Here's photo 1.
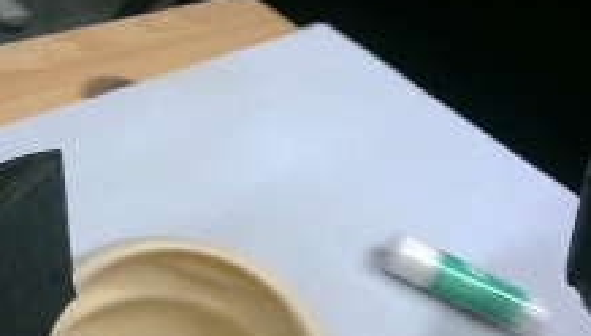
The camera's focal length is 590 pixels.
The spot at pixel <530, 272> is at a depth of 415 millimetres.
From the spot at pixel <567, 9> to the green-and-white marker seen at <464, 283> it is 890 millimetres.
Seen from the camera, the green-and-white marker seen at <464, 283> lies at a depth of 350 millimetres.
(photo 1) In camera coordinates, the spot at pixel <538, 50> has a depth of 1121 millimetres.
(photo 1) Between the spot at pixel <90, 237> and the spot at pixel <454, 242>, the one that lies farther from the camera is the spot at pixel <454, 242>.
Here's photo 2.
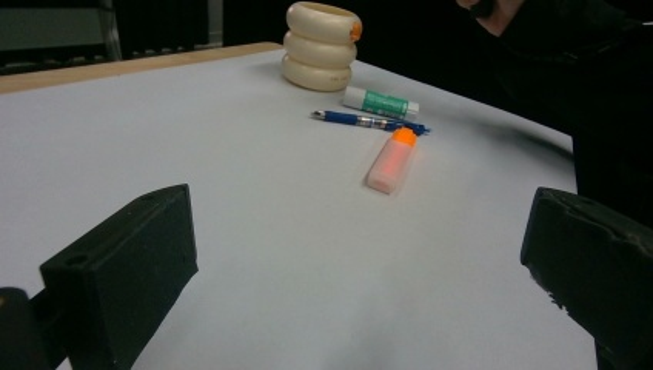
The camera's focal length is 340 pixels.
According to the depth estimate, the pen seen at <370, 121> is 398 millimetres from the camera.
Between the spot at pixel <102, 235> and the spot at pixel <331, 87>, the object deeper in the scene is the spot at pixel <331, 87>.
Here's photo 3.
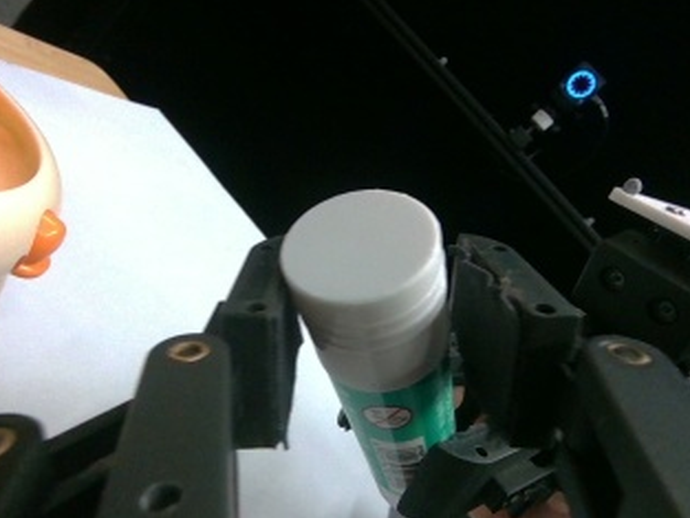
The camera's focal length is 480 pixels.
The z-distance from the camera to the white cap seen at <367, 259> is 74 millimetres.
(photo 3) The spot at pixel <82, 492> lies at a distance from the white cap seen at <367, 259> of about 50 millimetres.
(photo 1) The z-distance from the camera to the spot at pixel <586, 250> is 92 millimetres.
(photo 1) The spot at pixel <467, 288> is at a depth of 350 millimetres.
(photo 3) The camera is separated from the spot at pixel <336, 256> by 77 millimetres.
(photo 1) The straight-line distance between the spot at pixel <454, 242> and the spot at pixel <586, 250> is 327 millimetres.
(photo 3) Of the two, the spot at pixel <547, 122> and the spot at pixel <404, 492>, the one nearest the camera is the spot at pixel <404, 492>.
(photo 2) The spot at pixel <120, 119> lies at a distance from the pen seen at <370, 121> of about 259 millimetres.
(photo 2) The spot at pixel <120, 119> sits 309 millimetres from the camera.
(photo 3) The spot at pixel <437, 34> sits 1128 millimetres from the camera.
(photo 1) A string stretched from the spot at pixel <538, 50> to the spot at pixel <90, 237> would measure 1023 millimetres.
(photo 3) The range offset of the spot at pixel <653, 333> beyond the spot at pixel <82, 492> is 106 millimetres.
